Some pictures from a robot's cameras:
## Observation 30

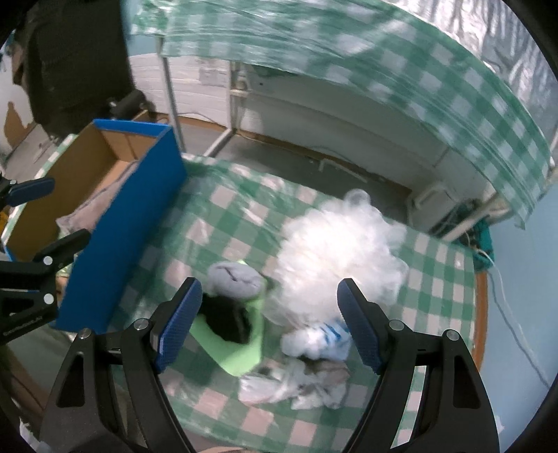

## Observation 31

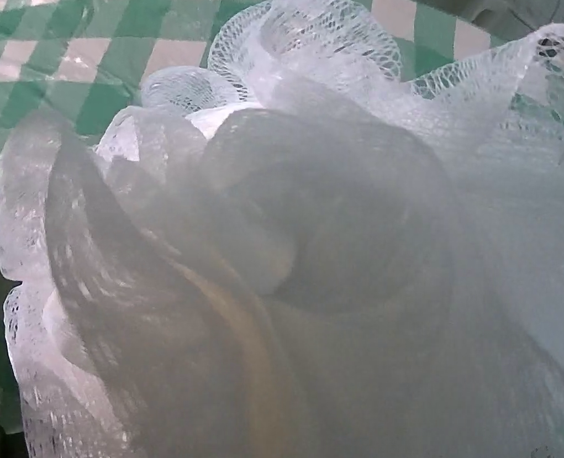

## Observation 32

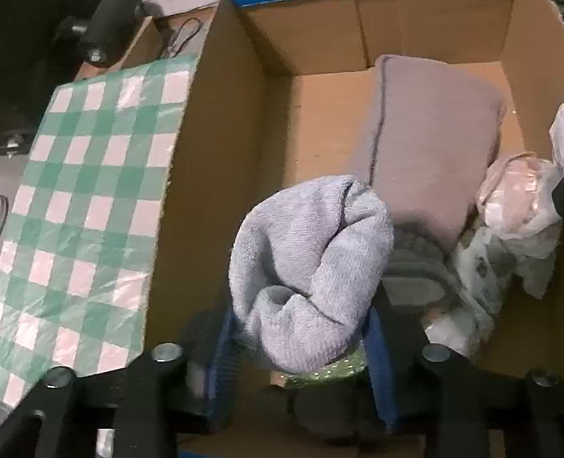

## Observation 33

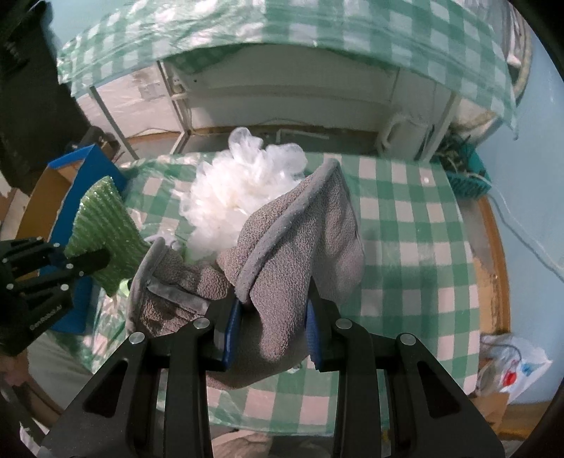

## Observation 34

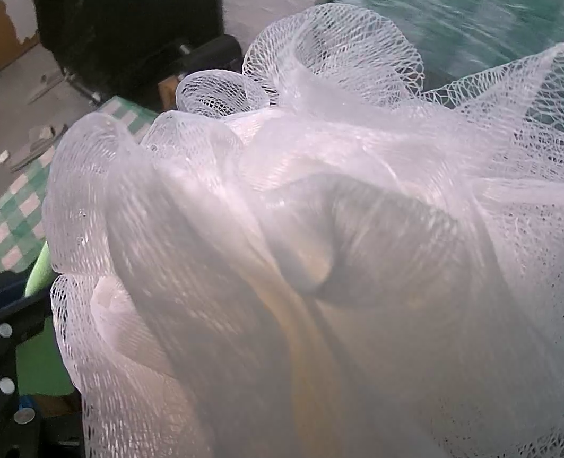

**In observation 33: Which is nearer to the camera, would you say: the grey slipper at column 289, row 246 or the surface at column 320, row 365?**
The surface at column 320, row 365

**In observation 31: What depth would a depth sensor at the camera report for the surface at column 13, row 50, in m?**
Around 0.134 meters

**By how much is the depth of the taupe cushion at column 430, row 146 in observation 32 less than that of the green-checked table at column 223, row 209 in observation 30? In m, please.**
0.113 meters

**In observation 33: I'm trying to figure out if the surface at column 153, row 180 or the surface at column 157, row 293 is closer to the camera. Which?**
The surface at column 157, row 293

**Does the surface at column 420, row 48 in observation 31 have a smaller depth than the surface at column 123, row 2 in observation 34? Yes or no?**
Yes

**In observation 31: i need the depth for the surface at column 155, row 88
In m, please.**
Around 0.150 meters

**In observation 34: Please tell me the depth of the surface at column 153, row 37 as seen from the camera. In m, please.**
Around 0.934 meters

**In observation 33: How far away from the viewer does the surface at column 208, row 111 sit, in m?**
Around 0.849 meters

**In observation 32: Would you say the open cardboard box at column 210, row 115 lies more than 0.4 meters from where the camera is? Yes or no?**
No

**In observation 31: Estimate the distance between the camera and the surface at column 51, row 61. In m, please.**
Around 0.142 meters

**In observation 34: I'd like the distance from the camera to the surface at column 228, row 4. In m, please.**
Around 0.904 meters

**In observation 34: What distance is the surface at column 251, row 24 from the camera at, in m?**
Around 0.926 meters

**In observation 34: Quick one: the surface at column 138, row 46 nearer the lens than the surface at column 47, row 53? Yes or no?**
Yes

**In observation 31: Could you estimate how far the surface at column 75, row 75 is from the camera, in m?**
Around 0.145 meters

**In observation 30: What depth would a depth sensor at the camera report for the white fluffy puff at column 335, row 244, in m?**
Around 0.209 meters

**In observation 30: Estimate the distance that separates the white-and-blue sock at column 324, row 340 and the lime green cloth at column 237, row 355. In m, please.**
Around 0.110 meters

